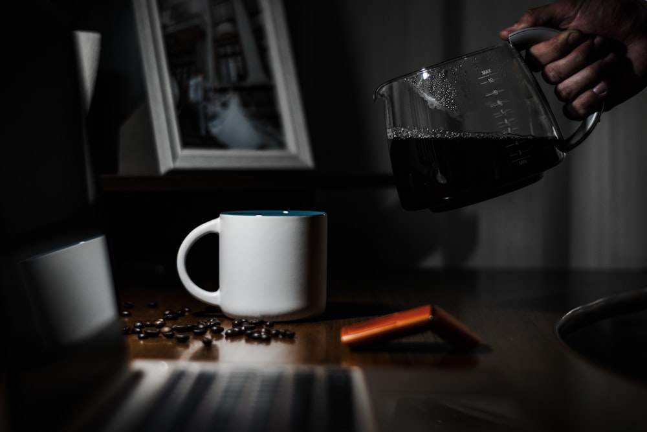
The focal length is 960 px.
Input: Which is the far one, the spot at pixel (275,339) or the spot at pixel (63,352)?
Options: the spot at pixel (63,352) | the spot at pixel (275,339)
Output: the spot at pixel (275,339)
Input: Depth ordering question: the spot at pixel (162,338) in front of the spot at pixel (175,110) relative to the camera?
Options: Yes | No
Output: Yes
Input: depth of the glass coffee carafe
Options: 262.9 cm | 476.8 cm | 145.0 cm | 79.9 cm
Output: 79.9 cm
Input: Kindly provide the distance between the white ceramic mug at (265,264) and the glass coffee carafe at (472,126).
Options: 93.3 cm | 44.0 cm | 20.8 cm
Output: 20.8 cm
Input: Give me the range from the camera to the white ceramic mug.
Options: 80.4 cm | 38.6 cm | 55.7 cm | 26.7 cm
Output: 80.4 cm
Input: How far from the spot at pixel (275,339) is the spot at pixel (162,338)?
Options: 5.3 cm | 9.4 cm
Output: 9.4 cm
